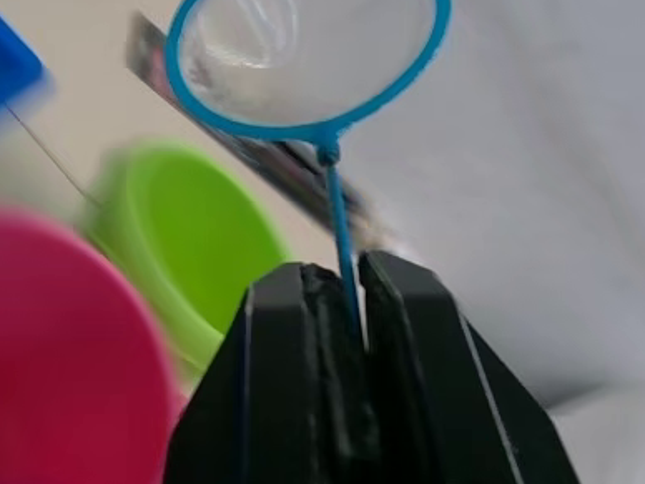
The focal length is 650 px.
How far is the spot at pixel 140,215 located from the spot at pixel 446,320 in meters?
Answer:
Approximately 0.236 m.
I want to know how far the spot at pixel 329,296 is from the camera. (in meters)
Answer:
Approximately 0.081 m.
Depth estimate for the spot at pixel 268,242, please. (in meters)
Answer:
Approximately 0.346 m.
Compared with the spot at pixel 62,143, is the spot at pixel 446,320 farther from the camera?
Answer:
No.
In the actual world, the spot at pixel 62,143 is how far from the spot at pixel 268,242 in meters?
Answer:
Approximately 0.133 m.
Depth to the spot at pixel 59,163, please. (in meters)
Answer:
Approximately 0.372 m.
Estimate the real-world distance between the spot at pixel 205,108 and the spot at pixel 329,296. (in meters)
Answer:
Approximately 0.100 m.
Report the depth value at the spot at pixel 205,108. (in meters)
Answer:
Approximately 0.166 m.
